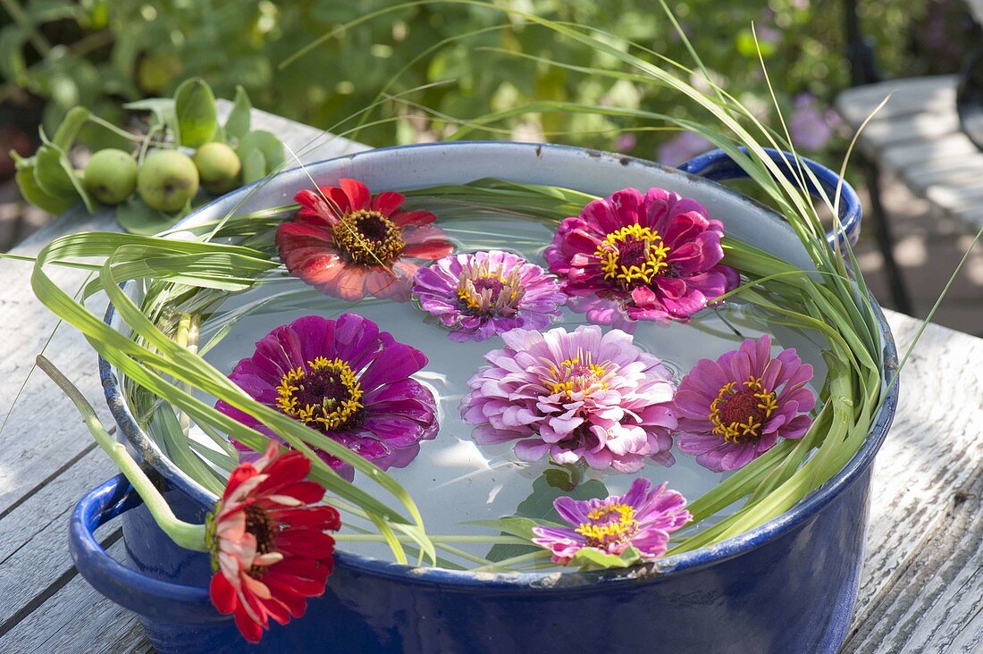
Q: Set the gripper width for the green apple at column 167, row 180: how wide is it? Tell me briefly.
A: About 4.1 cm.
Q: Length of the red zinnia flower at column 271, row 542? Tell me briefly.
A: Best guess, 7.4 cm.
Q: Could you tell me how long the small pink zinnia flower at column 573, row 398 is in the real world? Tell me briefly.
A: Looks like 9.6 cm.
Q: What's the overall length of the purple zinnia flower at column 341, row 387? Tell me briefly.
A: It's 9.7 cm long.
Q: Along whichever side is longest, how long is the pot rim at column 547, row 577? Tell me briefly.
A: Around 30.3 cm long.
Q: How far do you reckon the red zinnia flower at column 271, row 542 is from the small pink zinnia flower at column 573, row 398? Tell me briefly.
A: The distance is about 18.0 cm.
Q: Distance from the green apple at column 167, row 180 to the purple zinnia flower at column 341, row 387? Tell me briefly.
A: That's roughly 37.9 cm.
